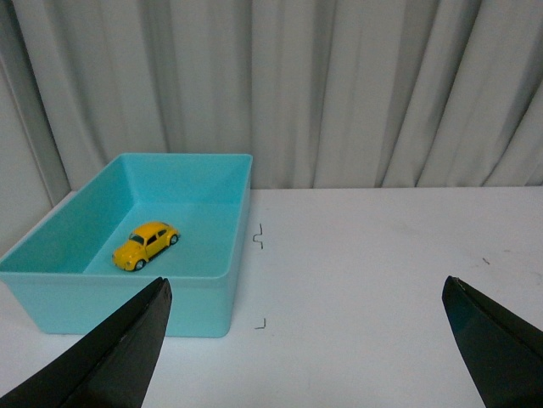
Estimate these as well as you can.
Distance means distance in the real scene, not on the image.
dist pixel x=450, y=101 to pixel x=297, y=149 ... 28 centimeters
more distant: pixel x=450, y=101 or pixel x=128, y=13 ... pixel x=450, y=101
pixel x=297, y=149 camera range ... 61 centimeters
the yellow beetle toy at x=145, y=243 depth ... 47 centimeters
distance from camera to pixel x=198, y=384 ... 34 centimeters
